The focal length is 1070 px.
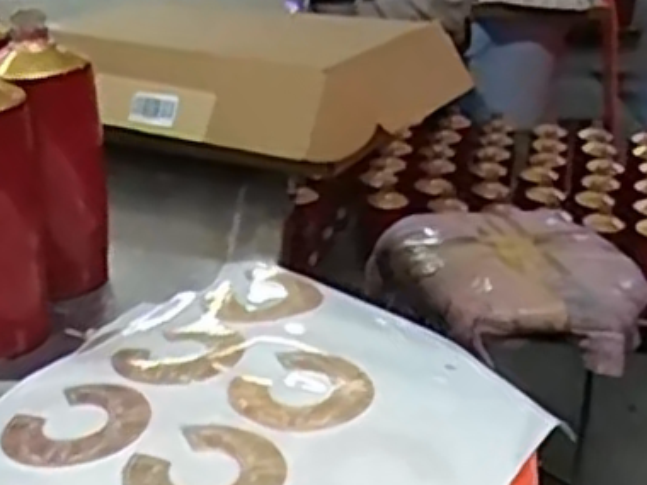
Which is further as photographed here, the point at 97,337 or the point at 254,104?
the point at 254,104

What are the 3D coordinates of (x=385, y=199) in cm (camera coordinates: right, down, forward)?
(11.3, -7.8, 195.1)

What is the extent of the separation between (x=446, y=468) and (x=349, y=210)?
1526 mm

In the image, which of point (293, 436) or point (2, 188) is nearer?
point (293, 436)

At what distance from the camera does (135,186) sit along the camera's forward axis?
989mm

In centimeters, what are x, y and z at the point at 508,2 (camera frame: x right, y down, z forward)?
(48.4, -63.0, 281.4)

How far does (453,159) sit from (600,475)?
0.844m

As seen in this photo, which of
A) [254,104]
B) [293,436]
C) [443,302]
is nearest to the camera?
[293,436]

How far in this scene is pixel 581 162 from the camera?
2.163 m

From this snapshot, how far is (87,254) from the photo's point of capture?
2.565 feet

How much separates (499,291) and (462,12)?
1258 mm

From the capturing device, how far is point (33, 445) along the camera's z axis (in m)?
0.588

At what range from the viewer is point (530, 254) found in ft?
4.381

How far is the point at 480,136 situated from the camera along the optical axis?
2295 mm

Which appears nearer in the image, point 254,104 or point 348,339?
point 348,339

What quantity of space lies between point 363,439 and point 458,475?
0.057 meters

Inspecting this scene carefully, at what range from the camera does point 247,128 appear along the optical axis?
3.030 ft

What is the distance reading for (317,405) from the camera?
0.613m

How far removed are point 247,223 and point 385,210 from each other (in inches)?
42.50

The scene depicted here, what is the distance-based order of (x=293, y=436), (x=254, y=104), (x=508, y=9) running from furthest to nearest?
(x=508, y=9) → (x=254, y=104) → (x=293, y=436)

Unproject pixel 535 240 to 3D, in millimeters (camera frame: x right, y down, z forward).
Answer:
(274, -2, 1393)

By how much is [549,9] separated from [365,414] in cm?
240.3

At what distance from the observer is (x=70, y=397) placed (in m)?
0.628
